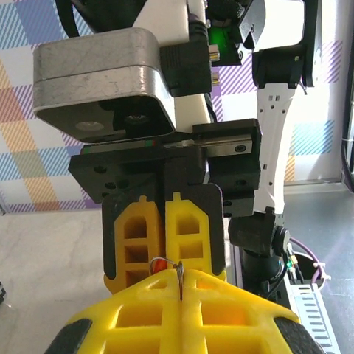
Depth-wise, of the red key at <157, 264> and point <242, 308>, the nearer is point <242, 308>.
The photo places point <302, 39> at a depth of 37.4 cm.
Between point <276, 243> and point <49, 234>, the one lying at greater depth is point <49, 234>.
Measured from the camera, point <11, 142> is 82.5 cm away.
